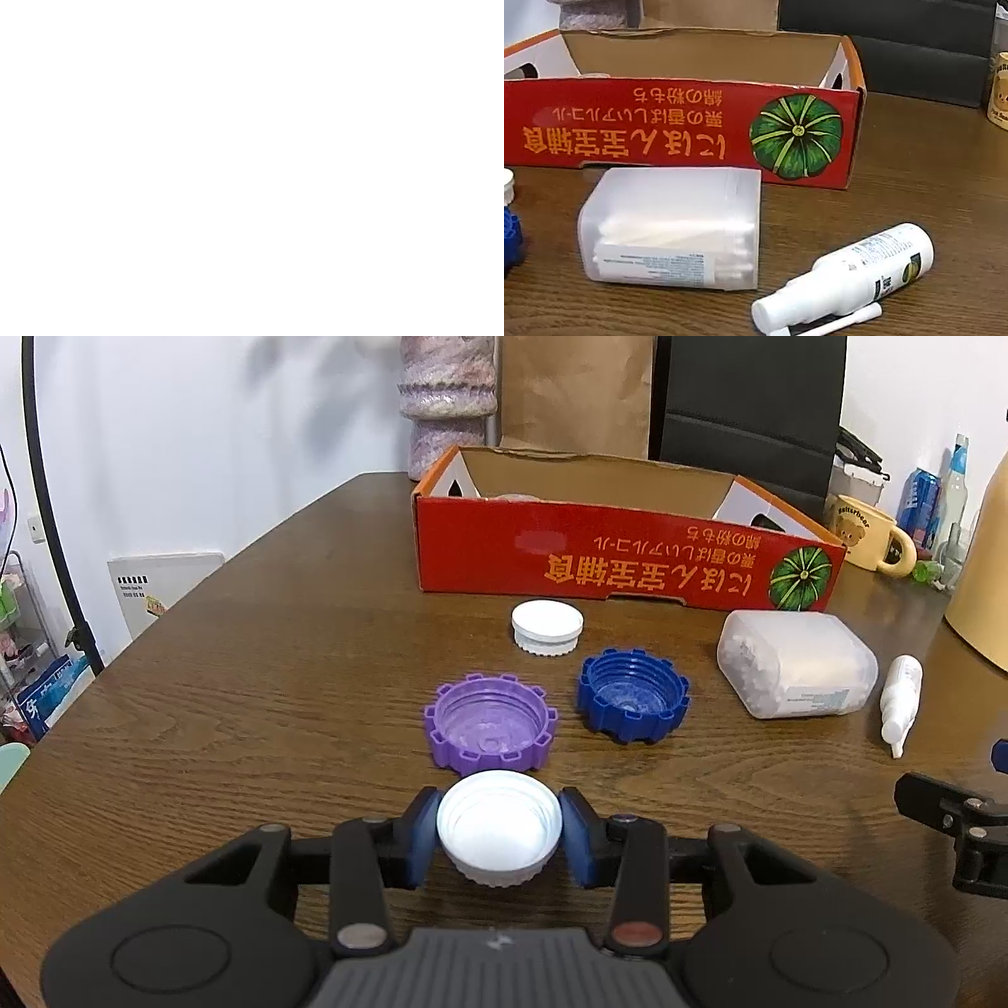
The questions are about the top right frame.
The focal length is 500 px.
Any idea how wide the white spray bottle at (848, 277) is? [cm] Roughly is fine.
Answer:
3cm
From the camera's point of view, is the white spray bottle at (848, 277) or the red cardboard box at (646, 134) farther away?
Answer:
the red cardboard box
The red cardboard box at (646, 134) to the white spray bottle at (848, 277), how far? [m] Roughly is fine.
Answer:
0.18m
